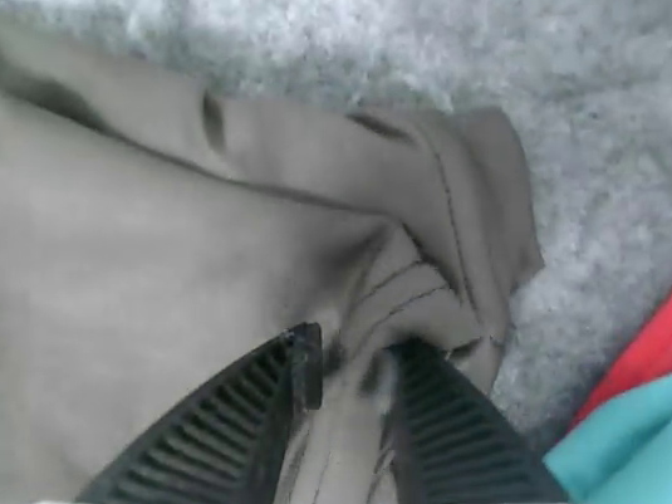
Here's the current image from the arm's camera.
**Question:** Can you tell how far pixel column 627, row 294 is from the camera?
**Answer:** Around 14.6 cm.

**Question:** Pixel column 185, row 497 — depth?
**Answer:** Approximately 8.2 cm.

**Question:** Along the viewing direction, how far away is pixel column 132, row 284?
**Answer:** Close to 13.9 cm.

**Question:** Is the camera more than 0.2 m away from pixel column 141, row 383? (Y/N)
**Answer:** N

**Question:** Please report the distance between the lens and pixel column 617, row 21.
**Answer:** Its depth is about 11.8 cm.

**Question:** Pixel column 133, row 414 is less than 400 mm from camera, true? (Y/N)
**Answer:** Y

